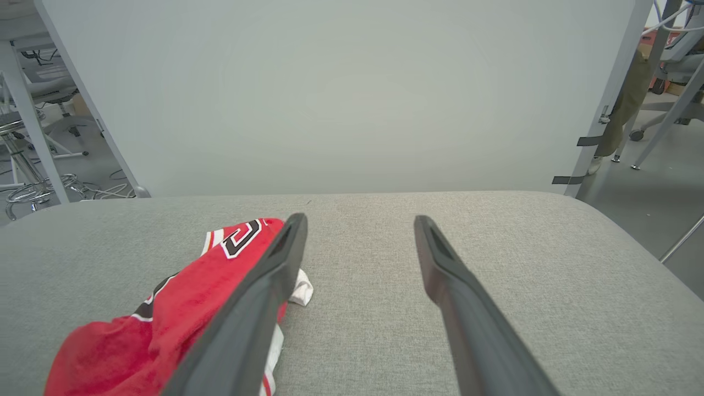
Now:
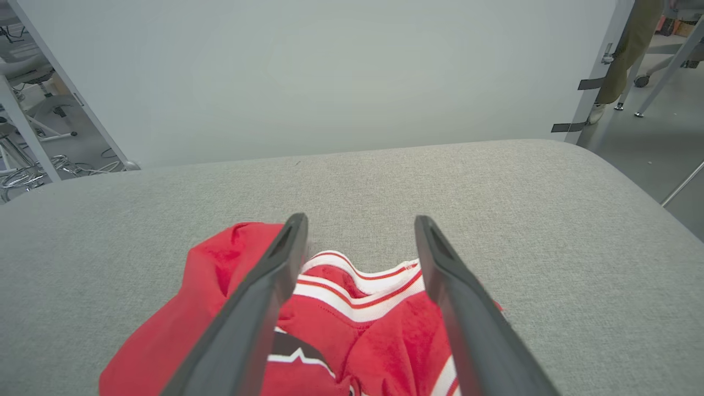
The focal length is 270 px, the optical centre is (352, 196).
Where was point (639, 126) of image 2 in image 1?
[637, 179]
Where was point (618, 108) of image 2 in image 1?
[615, 160]
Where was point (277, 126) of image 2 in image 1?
[288, 163]
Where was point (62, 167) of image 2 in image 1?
[70, 186]
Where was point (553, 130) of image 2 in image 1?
[554, 182]
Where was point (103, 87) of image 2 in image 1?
[125, 116]
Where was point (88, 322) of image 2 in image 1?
hidden
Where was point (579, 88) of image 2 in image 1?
[578, 144]
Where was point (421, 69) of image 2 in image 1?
[428, 119]
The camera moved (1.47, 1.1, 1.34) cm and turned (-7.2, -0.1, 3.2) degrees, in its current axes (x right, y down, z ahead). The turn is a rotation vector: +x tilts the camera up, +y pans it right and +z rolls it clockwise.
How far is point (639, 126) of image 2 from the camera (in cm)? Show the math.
Same point in image 1: (637, 179)
Lens distortion: too large to triangulate
Estimated depth ≈ 120.0 cm
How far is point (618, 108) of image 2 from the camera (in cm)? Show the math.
Same point in image 1: (615, 160)
Lens distortion: too large to triangulate
Estimated depth ≈ 135.2 cm
